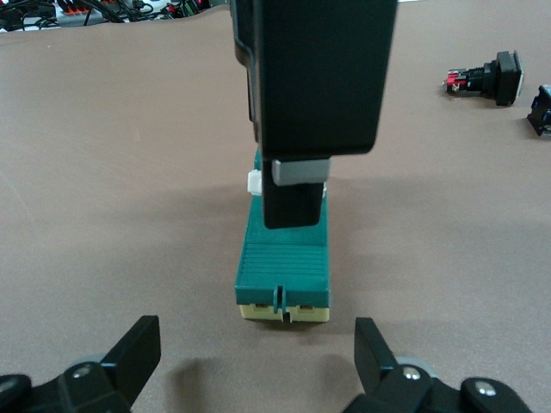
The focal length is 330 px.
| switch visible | yes |
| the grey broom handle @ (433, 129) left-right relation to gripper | grey broom handle not found |
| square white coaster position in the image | not in frame |
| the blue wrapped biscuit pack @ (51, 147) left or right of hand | blue wrapped biscuit pack not visible |
